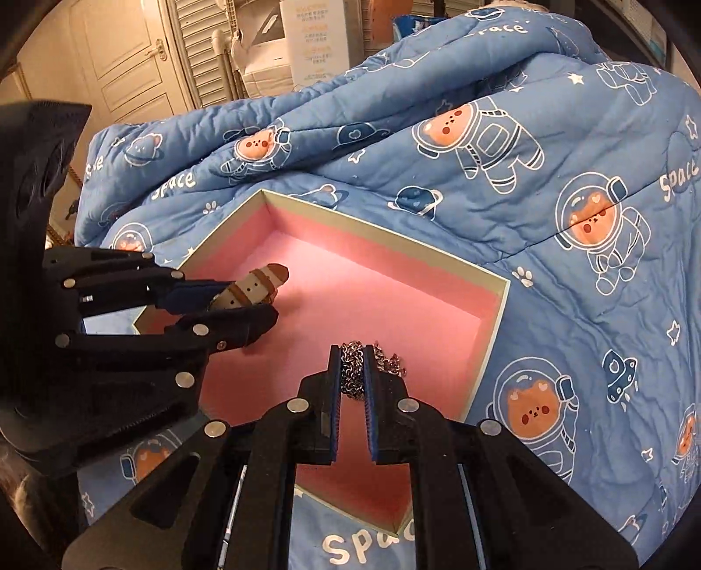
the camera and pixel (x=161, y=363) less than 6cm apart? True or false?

False.

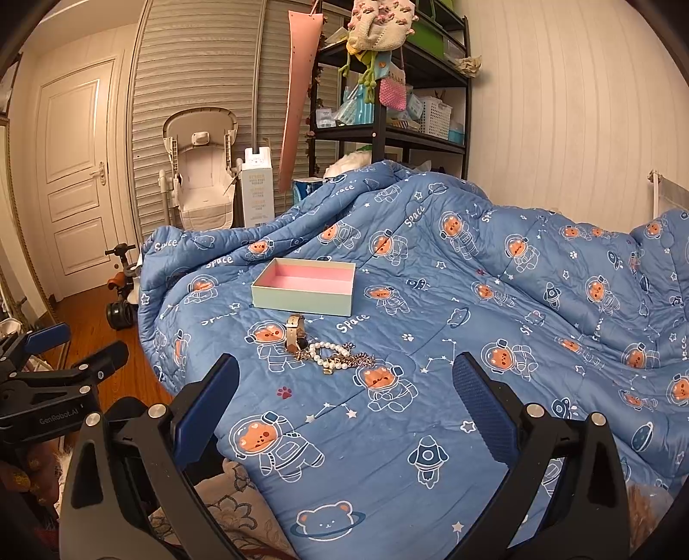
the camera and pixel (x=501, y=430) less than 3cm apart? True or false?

False.

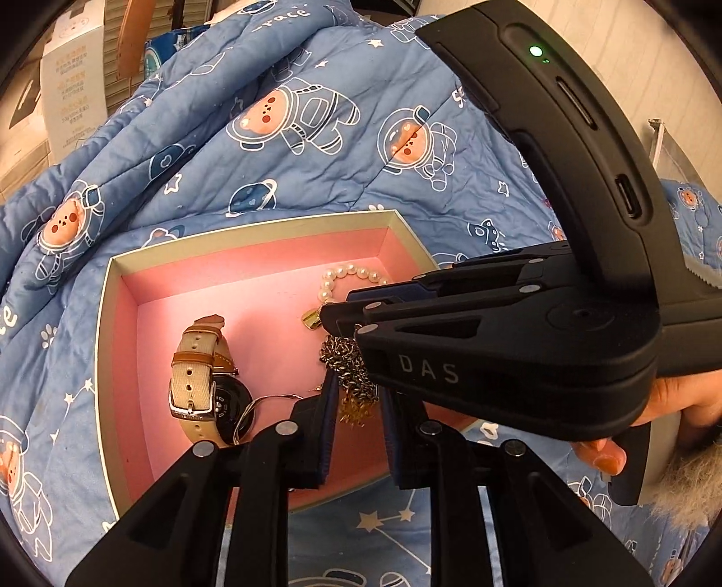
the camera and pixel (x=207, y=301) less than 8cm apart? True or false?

False.

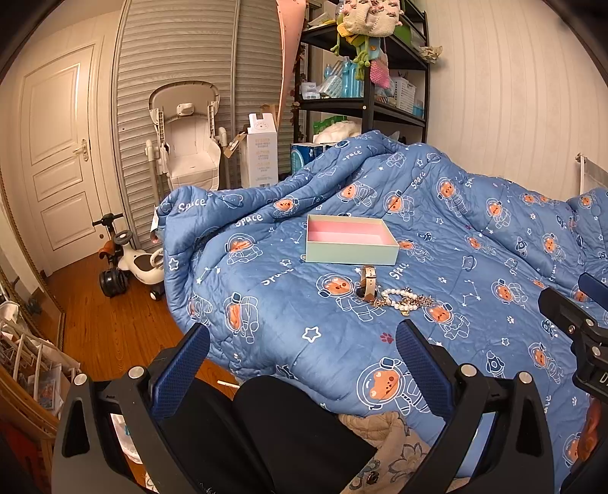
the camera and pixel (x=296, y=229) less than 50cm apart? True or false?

False.

